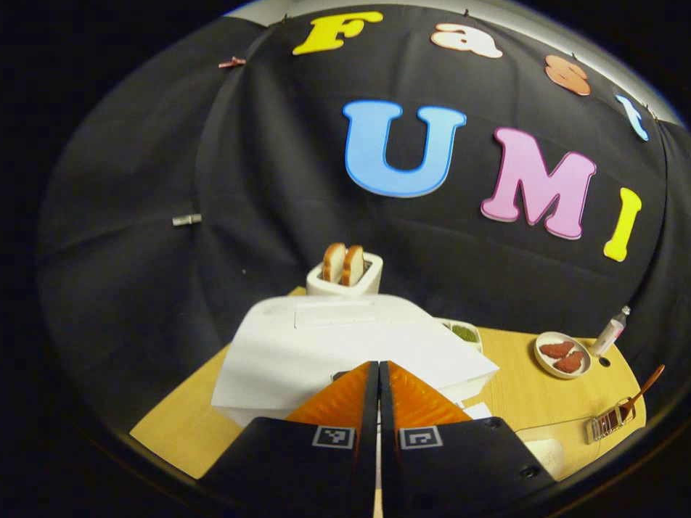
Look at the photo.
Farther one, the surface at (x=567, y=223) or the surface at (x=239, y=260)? The surface at (x=239, y=260)
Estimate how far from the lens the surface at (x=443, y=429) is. 5.7 centimeters
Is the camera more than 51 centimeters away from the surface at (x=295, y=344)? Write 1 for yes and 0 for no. 0
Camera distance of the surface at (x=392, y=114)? 51.2 centimeters
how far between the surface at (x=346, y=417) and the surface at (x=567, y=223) 76.5 centimeters
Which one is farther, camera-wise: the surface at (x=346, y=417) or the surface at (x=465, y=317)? The surface at (x=465, y=317)
